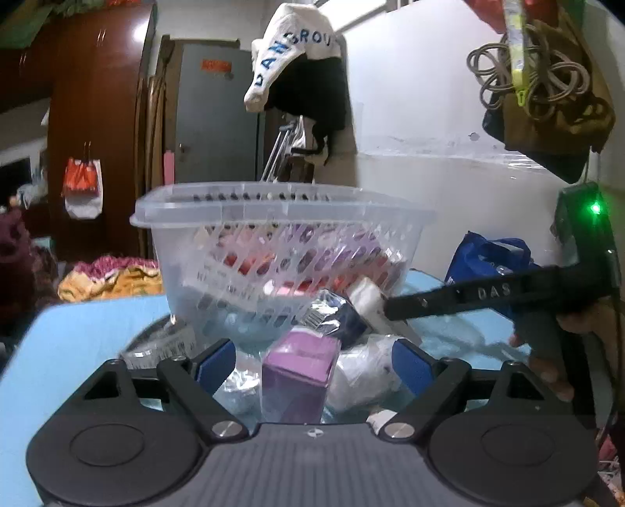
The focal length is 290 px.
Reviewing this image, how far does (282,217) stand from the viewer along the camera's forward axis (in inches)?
7.99

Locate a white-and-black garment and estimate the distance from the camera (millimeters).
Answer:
(301, 66), 1025 millimeters

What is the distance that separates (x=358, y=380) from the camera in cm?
16.6

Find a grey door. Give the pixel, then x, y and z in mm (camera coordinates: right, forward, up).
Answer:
[213,117], at (-873, 2183, 1411)

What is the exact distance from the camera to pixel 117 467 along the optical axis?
40 millimetres

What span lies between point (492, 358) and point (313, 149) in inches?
50.17

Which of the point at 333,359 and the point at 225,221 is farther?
the point at 225,221

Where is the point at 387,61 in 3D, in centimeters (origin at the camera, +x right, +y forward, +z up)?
(30.6, 91.1, 87.9)

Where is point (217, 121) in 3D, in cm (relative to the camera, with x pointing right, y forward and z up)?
(-84.0, 221.0, 138.3)

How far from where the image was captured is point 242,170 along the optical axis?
8.229 feet

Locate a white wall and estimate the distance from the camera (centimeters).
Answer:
(422, 101), 82.7 centimeters

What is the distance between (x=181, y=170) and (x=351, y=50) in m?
1.777

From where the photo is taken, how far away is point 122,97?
1511mm

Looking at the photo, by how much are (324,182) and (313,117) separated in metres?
0.396

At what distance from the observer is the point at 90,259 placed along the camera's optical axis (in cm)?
180.8

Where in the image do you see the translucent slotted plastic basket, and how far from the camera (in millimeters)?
(242, 218), 194 millimeters

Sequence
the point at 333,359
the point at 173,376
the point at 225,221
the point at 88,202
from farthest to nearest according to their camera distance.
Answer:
the point at 88,202, the point at 225,221, the point at 333,359, the point at 173,376

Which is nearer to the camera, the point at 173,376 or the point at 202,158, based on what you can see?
the point at 173,376

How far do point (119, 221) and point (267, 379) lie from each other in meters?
2.306

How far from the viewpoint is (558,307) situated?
13.2 cm

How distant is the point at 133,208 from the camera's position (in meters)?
1.887
